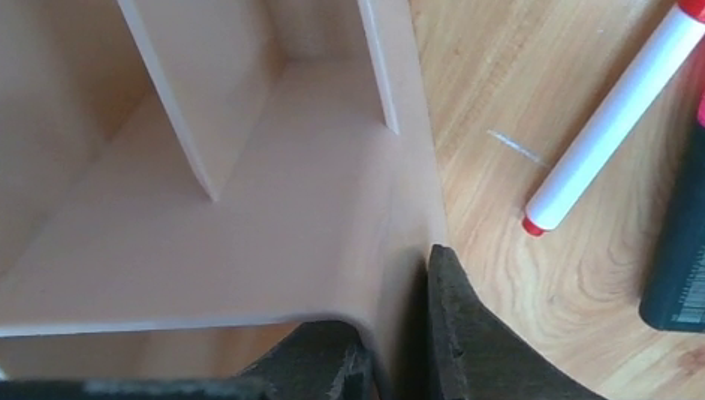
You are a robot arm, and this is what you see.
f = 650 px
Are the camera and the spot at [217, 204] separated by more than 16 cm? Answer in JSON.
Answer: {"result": false}
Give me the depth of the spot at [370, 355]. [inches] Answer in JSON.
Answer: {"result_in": 3.7}
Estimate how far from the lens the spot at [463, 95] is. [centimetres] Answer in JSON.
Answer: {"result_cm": 16.2}
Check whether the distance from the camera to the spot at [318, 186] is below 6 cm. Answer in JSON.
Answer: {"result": false}
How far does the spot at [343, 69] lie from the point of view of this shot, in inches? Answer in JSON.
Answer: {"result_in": 6.1}
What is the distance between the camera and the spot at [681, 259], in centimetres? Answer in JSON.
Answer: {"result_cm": 16.7}
